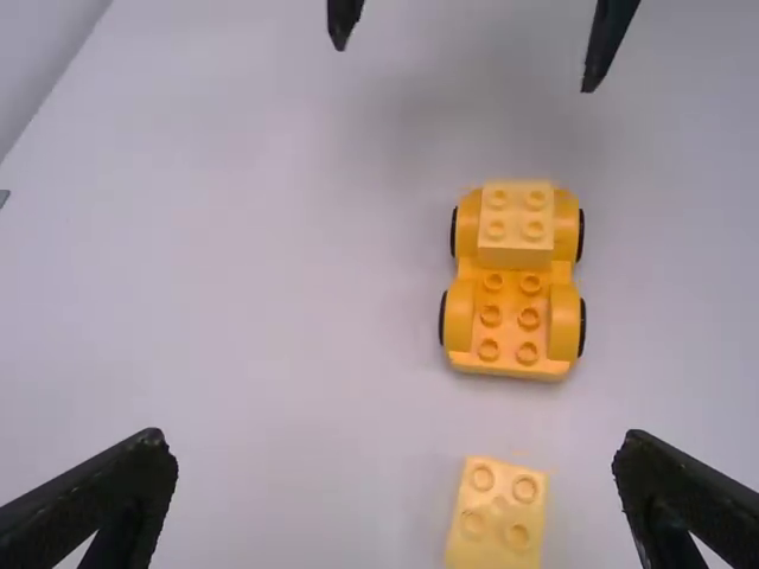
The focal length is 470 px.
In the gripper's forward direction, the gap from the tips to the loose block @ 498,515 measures 4.5 centimetres.
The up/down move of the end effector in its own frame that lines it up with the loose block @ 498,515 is 7.5 centimetres down.
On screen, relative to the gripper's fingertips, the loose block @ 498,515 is lower.
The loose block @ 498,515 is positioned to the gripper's right.
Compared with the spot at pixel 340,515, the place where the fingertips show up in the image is higher.
